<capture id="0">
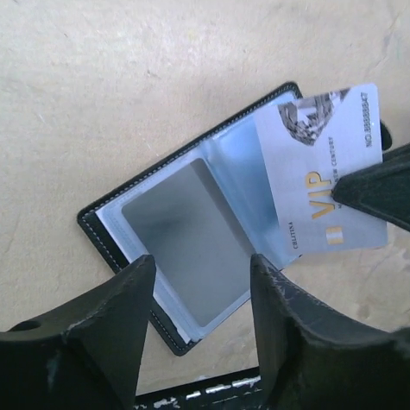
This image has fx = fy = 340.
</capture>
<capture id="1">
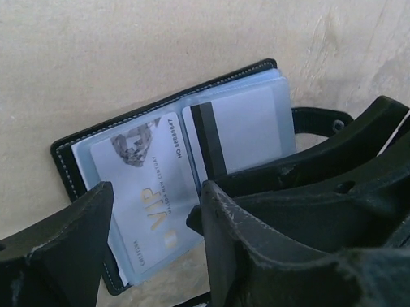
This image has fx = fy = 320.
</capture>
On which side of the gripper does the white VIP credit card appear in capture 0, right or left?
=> Right.
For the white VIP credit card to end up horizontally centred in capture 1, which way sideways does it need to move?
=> Right.
